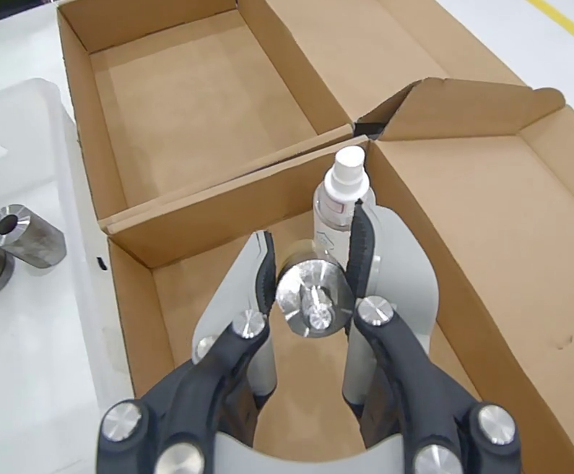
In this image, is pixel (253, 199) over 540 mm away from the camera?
No
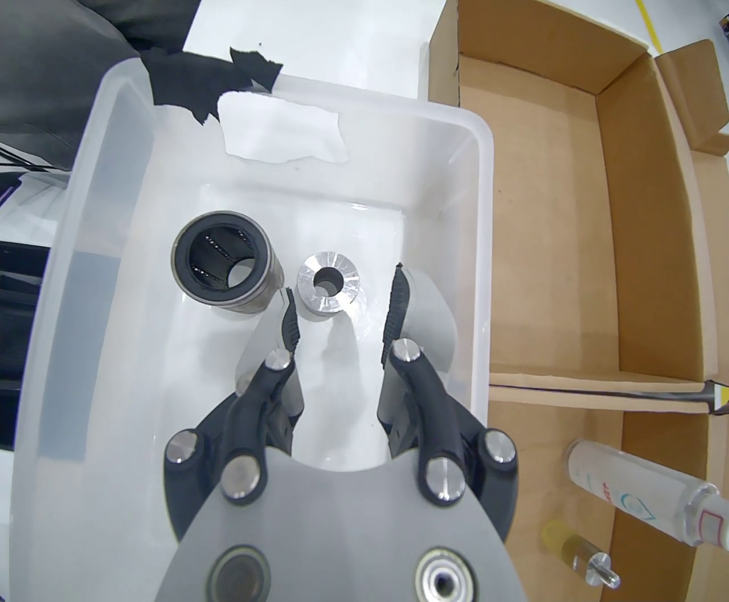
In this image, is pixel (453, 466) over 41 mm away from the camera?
Yes
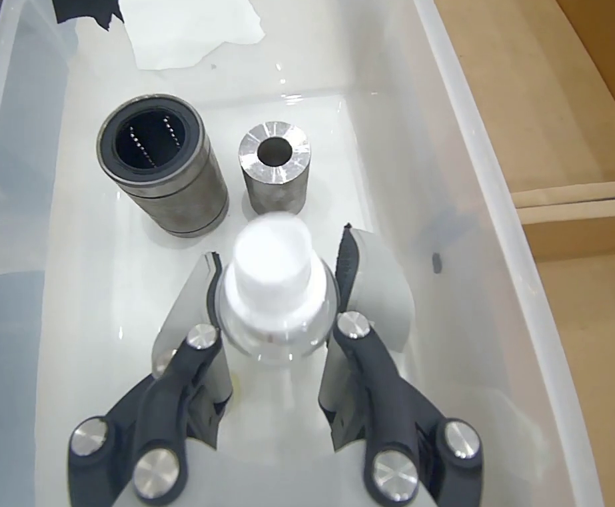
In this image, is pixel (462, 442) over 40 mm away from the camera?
Yes
